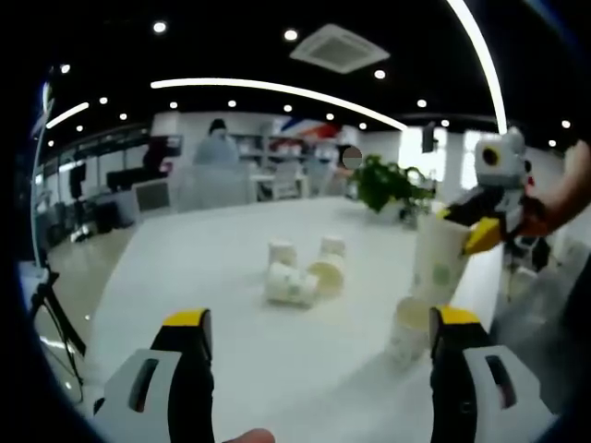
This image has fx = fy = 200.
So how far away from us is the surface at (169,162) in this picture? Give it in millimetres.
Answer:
2131 millimetres.
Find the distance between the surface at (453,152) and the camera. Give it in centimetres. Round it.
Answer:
408 centimetres.
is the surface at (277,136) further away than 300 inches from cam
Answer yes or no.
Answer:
No.
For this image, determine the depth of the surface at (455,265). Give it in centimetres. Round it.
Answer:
15 centimetres.
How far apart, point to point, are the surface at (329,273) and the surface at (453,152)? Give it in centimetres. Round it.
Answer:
564 centimetres.
